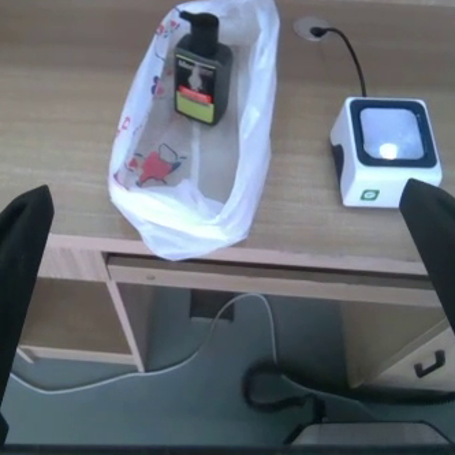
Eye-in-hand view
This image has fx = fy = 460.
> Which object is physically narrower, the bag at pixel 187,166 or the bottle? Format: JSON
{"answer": "bottle"}
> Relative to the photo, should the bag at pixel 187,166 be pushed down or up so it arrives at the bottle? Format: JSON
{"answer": "up"}
